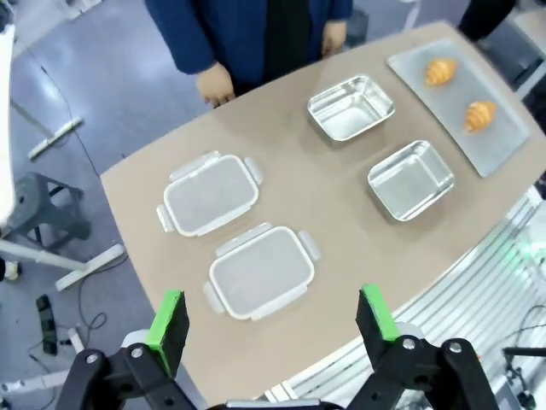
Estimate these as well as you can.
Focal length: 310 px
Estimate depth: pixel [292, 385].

about 64 cm

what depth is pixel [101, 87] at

about 186 cm

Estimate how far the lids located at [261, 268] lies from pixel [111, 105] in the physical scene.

about 180 cm

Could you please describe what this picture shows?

A black two-jawed gripper with green tips is above a tan table holding two metal containers, two clear lids with clips, and a grey tray with two golden-brown pastries, while a person stands at the far side.

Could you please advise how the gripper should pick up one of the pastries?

Gently, with a light grip.

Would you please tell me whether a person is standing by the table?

Yes, someone is standing at the table's edge.

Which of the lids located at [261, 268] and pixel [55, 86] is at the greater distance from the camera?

pixel [55, 86]

